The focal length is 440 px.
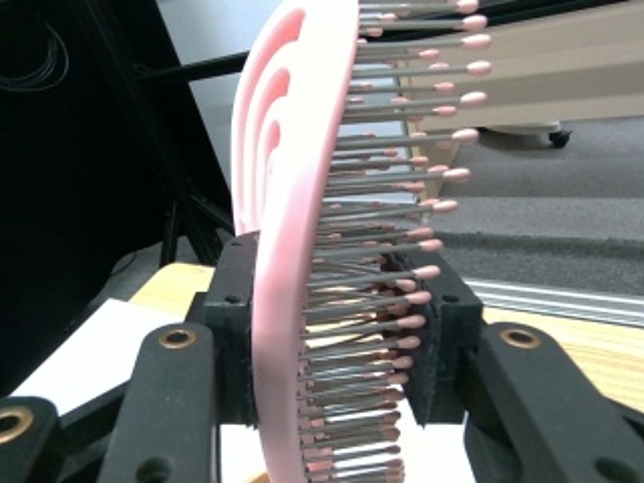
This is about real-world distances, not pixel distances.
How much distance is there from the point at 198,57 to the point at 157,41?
12.9 centimetres

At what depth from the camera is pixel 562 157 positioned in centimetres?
162.6

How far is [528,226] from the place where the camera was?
1.394m

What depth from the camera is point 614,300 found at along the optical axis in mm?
1100

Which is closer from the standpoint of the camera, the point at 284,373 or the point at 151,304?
the point at 284,373

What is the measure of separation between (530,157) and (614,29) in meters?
0.673

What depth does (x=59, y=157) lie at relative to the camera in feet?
4.225

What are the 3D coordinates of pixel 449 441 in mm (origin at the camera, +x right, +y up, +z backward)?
(83, -132, -294)

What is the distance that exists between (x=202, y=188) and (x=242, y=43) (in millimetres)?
519

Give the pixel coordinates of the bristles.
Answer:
(375,250)

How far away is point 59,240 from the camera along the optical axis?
133.0 cm

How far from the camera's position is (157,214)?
1637mm

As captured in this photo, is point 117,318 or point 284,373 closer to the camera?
point 284,373

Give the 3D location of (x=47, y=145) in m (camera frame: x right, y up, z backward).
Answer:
(-0.829, 0.289, -1.250)

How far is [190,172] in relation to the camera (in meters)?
1.504

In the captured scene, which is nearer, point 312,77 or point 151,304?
point 312,77

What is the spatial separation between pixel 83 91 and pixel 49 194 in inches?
13.17

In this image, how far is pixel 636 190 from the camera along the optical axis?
139.8cm
